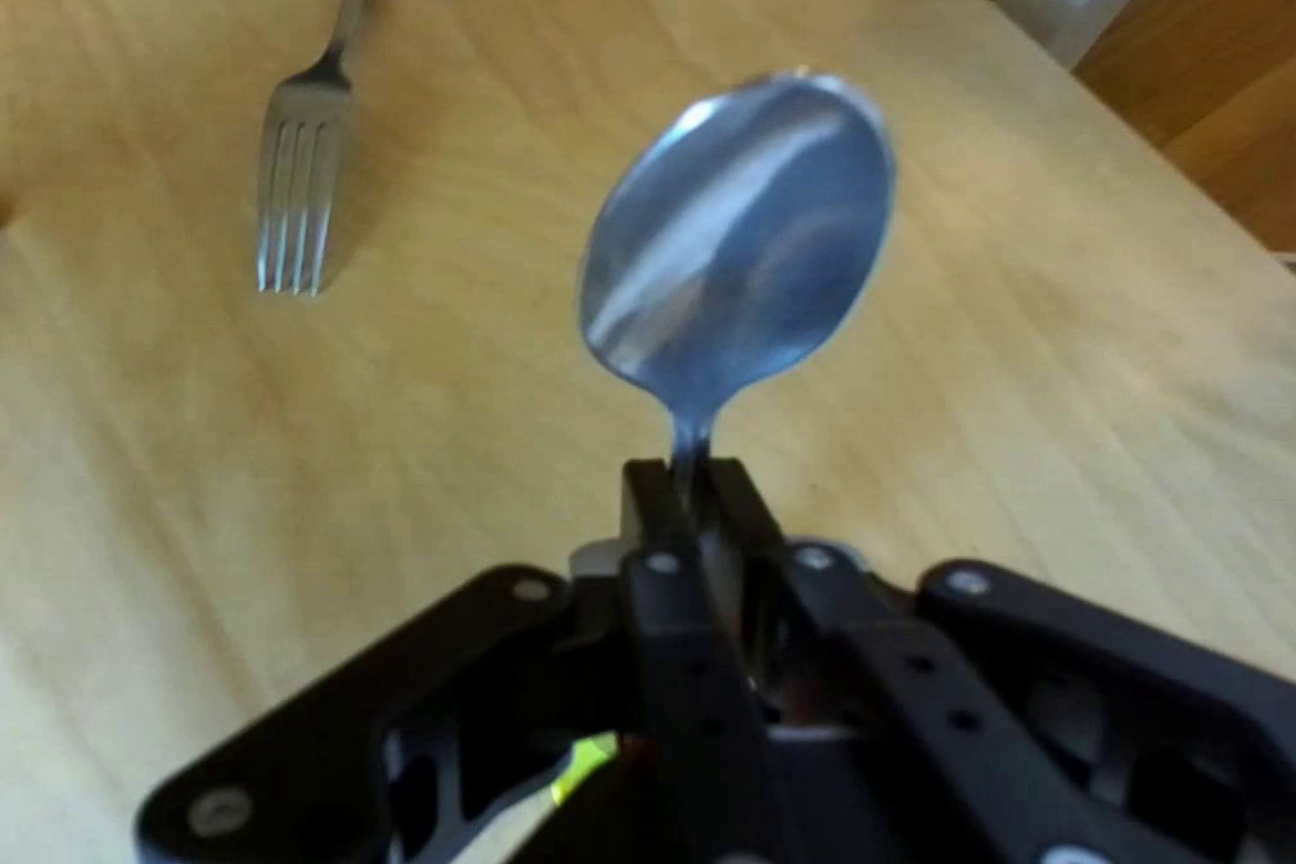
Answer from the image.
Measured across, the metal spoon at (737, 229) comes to 5 centimeters.
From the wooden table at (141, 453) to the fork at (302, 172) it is 11 centimeters.
